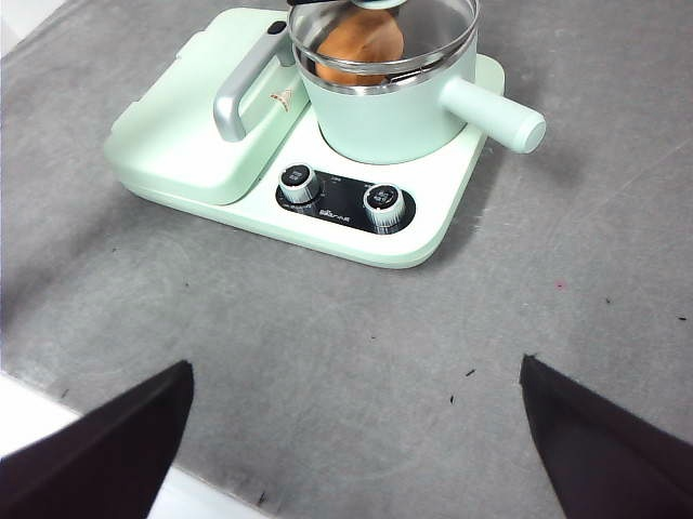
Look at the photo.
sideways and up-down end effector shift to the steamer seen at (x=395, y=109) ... Right: 32 mm; up: 41 mm.
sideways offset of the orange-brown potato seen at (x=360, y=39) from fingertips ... Right: 4 mm.
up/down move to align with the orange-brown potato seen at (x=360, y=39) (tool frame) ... Up: 95 mm.
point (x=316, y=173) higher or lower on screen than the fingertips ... Higher.
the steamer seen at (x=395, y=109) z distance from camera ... 392 mm.
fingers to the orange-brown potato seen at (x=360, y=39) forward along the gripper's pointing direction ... 346 mm.
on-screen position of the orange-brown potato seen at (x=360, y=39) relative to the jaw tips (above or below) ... Above.
